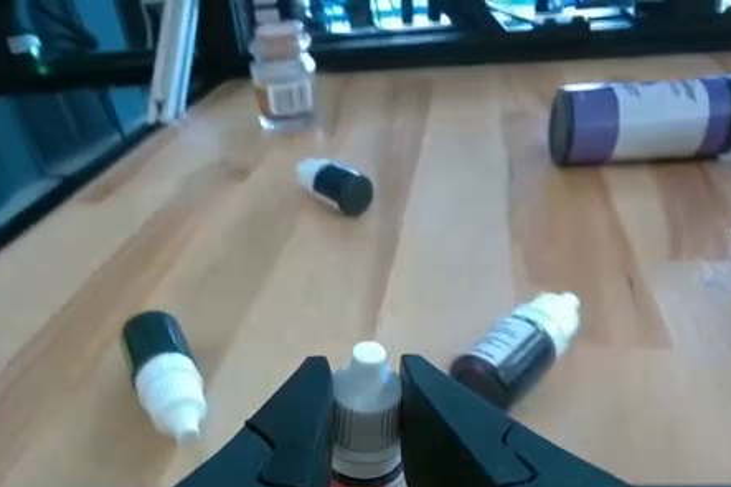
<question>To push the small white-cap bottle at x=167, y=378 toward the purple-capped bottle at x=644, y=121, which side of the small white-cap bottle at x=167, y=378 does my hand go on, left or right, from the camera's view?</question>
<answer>left</answer>
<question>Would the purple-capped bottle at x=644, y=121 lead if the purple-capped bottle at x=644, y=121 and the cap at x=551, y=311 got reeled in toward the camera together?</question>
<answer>no</answer>
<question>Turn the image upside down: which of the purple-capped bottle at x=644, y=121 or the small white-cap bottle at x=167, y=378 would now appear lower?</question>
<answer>the purple-capped bottle</answer>
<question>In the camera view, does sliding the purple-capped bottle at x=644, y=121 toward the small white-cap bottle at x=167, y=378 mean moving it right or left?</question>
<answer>left</answer>
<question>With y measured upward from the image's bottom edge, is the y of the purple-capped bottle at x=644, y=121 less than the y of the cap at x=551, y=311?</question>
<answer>no</answer>
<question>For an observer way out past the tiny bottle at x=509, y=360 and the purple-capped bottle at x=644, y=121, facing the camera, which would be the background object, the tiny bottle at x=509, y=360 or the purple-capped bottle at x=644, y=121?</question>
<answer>the tiny bottle</answer>
